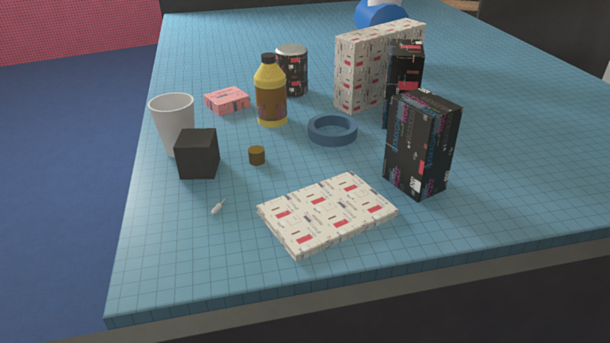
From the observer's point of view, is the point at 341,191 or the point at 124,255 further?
the point at 341,191

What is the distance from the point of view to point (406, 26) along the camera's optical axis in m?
0.934

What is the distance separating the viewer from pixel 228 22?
61.19 inches

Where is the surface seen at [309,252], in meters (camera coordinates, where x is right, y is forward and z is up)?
(0.006, 0.590, -0.112)

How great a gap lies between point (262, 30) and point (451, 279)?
49.47 inches

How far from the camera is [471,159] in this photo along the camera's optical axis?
78.8cm

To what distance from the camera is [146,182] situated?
29.33 inches

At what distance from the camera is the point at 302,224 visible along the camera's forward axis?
627mm

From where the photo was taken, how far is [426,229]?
2.086 ft

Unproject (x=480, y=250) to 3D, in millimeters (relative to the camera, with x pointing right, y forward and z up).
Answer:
(247, 601, -110)

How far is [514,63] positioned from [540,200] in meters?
0.633

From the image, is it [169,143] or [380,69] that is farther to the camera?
[380,69]

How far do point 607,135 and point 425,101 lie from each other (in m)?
0.472

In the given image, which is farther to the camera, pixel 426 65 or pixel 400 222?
pixel 426 65

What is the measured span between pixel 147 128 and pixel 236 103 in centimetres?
19.8

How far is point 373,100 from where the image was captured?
0.958 m

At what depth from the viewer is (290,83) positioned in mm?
991
